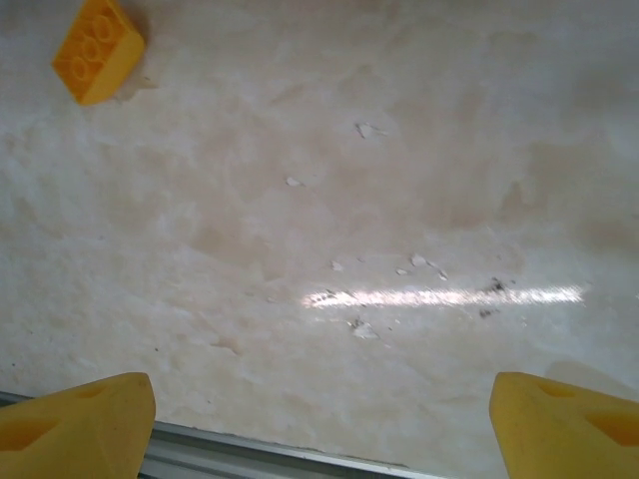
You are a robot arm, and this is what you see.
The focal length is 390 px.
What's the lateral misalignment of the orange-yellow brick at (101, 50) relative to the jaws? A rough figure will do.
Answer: 13 cm left.
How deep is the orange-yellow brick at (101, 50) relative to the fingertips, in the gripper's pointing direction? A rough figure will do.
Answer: 18 cm ahead.
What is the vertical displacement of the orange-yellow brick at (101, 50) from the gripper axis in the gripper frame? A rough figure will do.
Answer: 8 cm up relative to the gripper axis.
